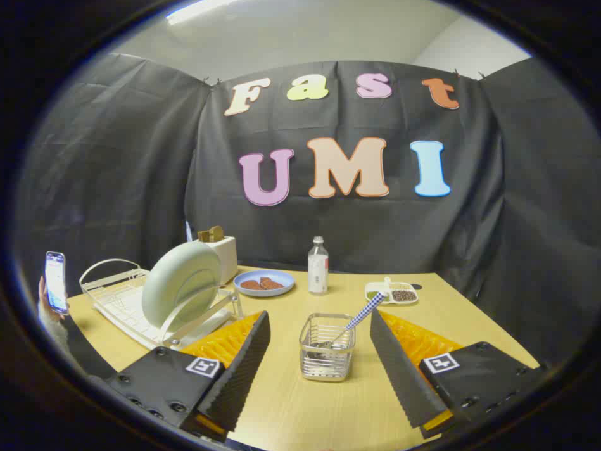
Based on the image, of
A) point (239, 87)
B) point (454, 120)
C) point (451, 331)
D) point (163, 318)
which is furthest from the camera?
point (239, 87)

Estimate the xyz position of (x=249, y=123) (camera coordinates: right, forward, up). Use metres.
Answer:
(-0.295, 0.984, 0.640)

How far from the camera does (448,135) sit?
0.686 metres

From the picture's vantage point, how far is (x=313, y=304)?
510 mm

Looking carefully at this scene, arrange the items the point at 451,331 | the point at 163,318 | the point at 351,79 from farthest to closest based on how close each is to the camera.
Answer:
the point at 351,79 > the point at 451,331 > the point at 163,318

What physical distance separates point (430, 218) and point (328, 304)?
23.39 inches

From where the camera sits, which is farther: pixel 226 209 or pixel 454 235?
pixel 226 209

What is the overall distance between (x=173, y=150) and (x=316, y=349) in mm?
1231

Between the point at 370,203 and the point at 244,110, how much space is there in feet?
2.989

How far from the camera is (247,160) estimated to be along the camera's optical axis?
3.307 feet

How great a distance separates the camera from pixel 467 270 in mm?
649

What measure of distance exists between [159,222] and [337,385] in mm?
1114

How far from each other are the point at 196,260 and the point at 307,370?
246 millimetres

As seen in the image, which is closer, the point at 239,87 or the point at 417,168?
the point at 417,168

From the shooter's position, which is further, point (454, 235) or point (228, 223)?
point (228, 223)

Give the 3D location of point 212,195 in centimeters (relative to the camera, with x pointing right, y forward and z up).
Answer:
(-48.1, 104.9, 18.9)

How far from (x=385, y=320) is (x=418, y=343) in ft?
0.107

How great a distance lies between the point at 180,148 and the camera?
97.3 centimetres

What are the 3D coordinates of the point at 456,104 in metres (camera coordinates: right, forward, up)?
(0.756, 0.638, 0.732)

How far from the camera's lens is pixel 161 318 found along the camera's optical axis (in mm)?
227

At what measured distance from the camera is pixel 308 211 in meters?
0.947

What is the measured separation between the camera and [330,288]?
0.636m

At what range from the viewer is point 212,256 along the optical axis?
13.15 inches
